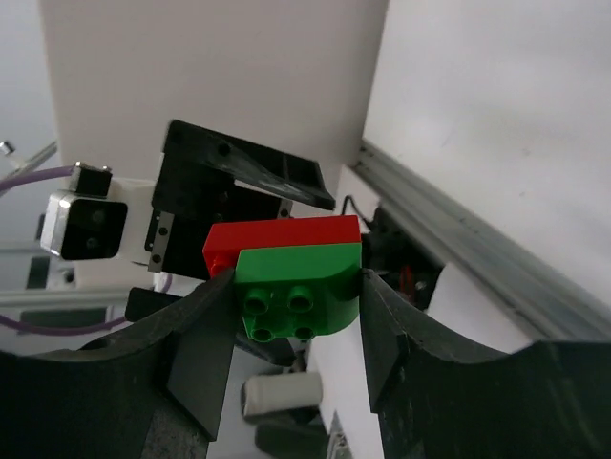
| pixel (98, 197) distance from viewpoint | 0.249 meters |
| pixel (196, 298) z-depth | 0.106 meters |
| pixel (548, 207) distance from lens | 0.333 meters |
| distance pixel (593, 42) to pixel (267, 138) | 0.542 meters |
